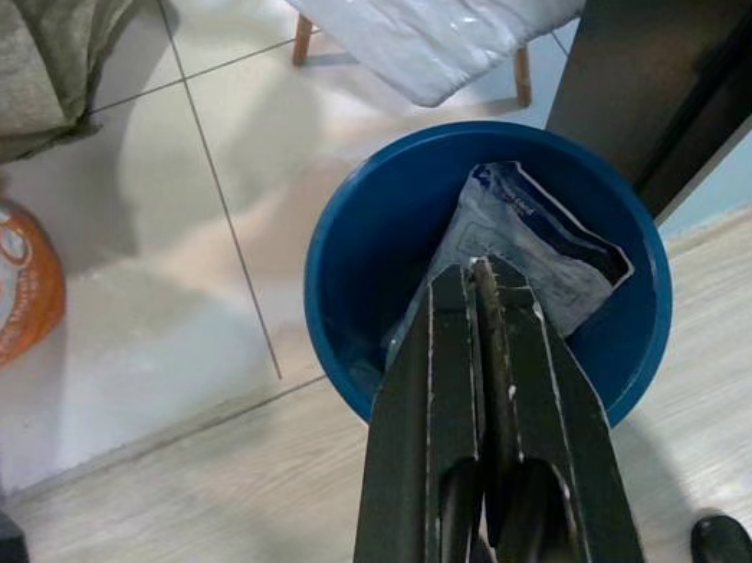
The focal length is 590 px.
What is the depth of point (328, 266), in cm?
49.9
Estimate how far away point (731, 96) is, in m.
0.416
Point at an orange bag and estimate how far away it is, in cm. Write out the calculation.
Position in the image: (15, 277)
Endpoints: (15, 211), (15, 356)
Apparent size = 356 - 211 = 145 px
Actual size ≈ 18.5 cm
Distance = focal length * actual size / apparent size = 590 * 18.5 / 145 = 75.3 cm
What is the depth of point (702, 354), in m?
0.741
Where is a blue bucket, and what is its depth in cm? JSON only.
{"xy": [360, 227], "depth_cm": 55.0}
